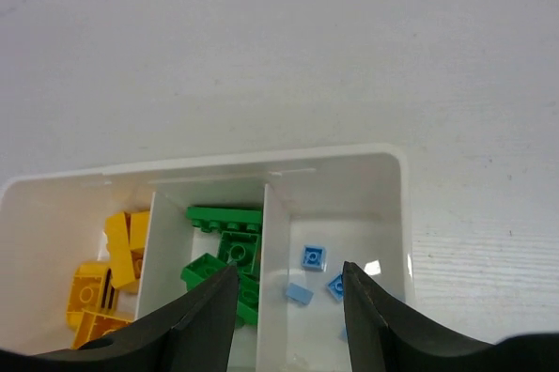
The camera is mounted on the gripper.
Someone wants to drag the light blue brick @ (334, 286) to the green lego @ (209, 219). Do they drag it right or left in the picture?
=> left
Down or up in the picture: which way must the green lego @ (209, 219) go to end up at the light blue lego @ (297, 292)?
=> down
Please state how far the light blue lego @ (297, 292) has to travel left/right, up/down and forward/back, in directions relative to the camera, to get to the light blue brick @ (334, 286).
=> right 28 millimeters, up 3 millimeters, forward 8 millimeters
